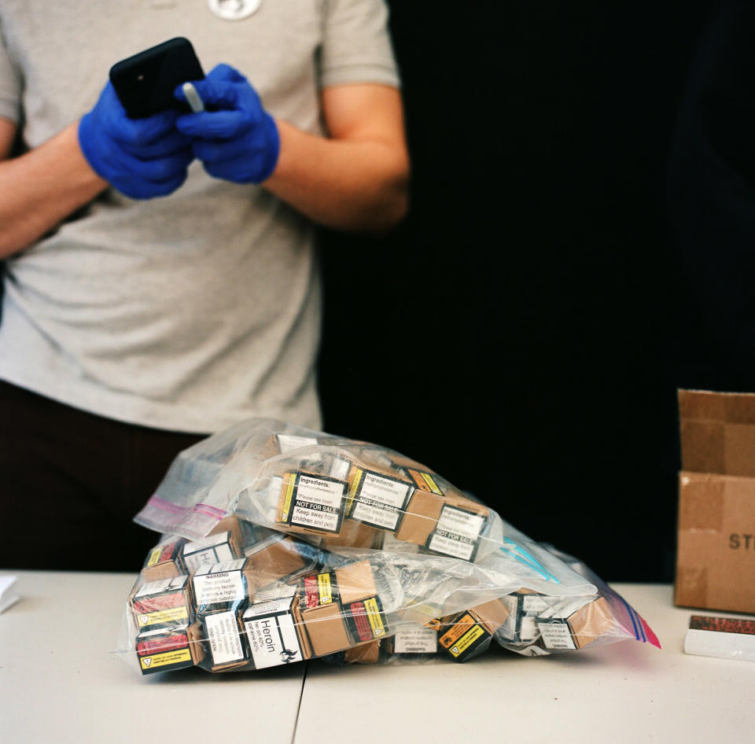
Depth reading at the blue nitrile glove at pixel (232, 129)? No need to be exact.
92 cm
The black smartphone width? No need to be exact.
7 cm
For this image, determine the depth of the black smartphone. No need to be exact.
88 cm
